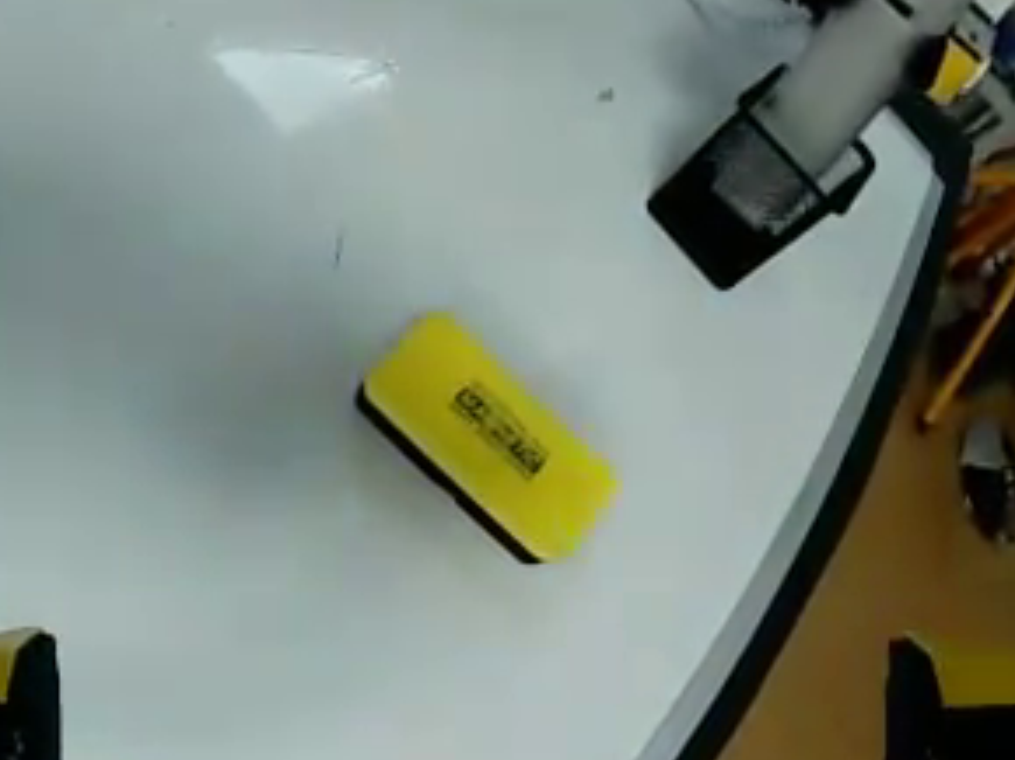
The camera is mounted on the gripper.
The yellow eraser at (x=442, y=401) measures 5.3 centimeters across.
